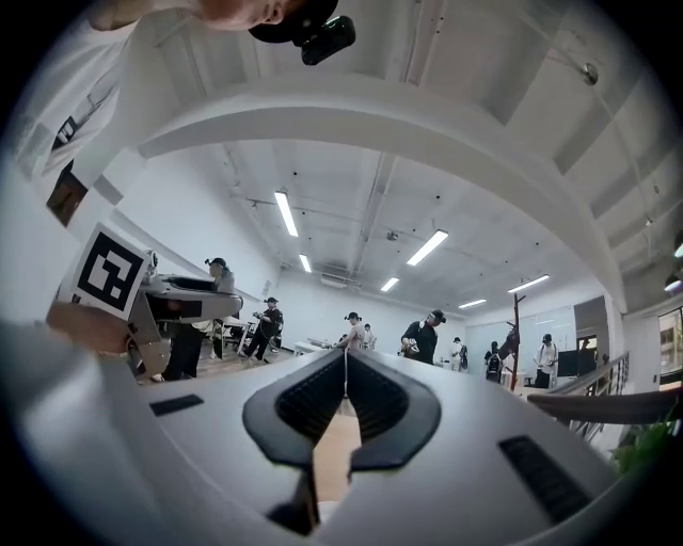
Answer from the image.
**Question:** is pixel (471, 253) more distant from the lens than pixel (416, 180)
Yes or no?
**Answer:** yes

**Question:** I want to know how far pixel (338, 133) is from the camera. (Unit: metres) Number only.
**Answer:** 0.78

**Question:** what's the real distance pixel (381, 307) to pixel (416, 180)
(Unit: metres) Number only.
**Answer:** 4.84

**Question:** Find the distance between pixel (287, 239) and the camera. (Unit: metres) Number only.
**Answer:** 5.05

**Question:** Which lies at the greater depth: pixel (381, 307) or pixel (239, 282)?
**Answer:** pixel (381, 307)

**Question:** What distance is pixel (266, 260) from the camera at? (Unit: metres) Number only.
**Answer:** 5.37

